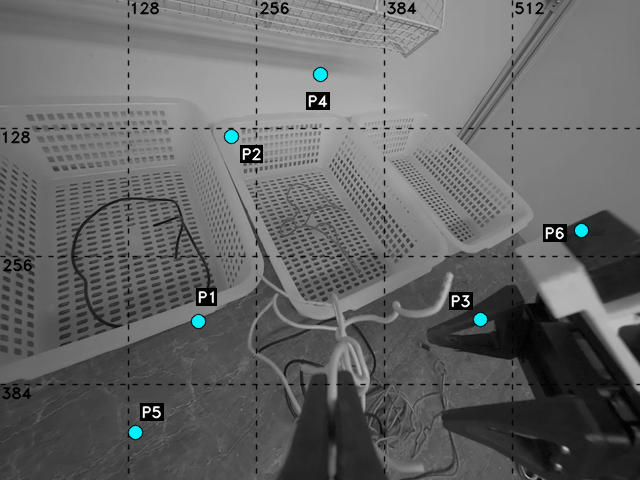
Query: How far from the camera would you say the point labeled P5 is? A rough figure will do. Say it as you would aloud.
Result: twenty-nine centimetres
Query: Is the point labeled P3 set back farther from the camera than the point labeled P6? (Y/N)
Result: Y
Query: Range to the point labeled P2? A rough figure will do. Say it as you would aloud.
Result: forty-five centimetres
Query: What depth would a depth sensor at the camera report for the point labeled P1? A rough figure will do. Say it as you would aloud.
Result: thirty-six centimetres
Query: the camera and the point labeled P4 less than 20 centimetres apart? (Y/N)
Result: N
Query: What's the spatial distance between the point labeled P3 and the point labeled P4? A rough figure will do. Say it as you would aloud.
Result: forty-nine centimetres
